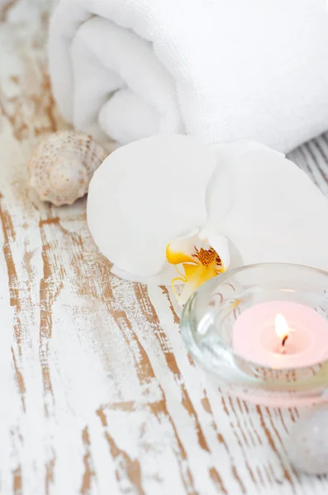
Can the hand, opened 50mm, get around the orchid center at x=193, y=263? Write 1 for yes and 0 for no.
1
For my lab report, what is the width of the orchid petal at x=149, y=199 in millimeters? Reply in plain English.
To grasp the orchid petal at x=149, y=199, the gripper must open about 48mm.
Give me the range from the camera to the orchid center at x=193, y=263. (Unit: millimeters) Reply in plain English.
The depth of the orchid center at x=193, y=263 is 305mm.
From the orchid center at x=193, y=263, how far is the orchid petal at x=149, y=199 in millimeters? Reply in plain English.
The estimated distance from the orchid petal at x=149, y=199 to the orchid center at x=193, y=263 is 26mm.
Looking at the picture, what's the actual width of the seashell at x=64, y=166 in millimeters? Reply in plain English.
Width-wise, the seashell at x=64, y=166 comes in at 29mm.
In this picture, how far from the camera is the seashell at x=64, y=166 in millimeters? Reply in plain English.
Judging by eye, the seashell at x=64, y=166 is 342mm from the camera.
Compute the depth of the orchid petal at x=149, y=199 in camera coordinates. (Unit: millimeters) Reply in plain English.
From where the picture was taken, the orchid petal at x=149, y=199 is about 309mm away.
